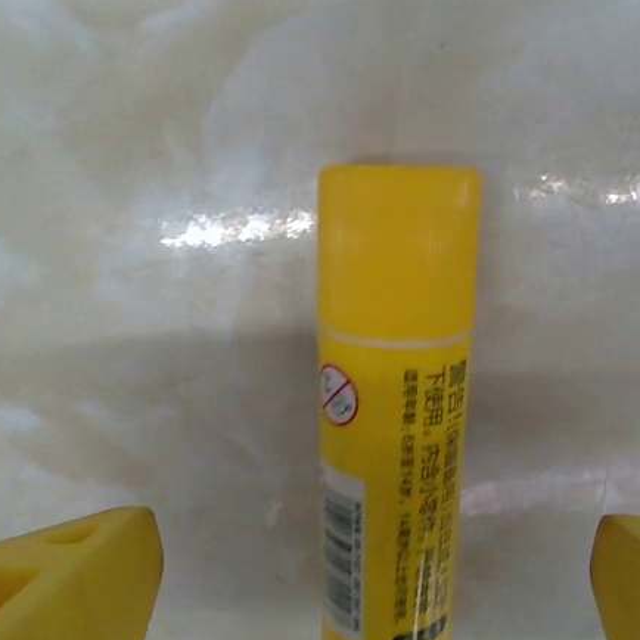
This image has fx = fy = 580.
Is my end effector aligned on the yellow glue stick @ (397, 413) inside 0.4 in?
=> no
